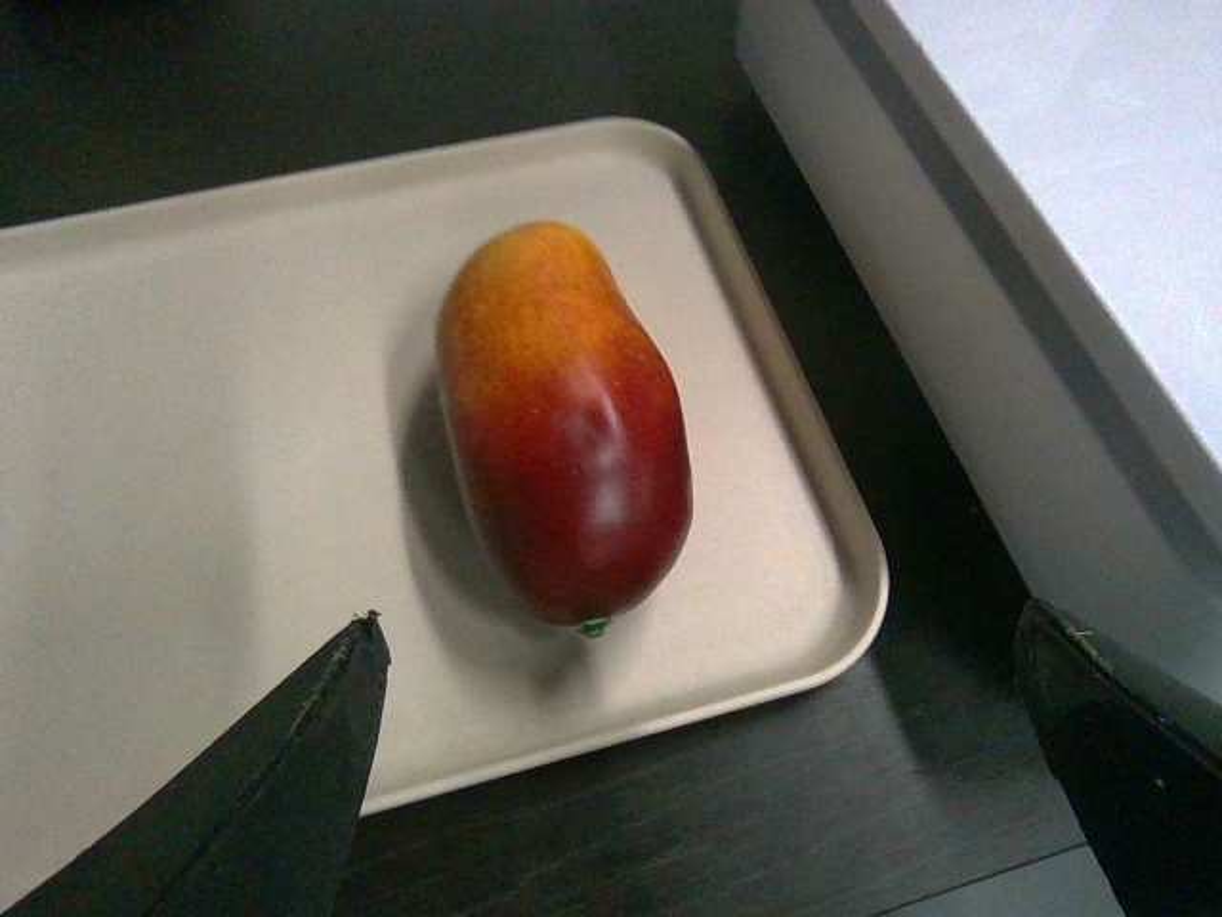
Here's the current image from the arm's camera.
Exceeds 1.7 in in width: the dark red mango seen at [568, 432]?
yes
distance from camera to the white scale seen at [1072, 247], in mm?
It's roughly 159 mm from the lens.
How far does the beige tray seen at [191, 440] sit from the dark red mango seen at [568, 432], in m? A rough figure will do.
It's about 0.14 m.
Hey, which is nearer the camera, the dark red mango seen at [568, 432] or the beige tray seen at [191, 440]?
Looks like the dark red mango.
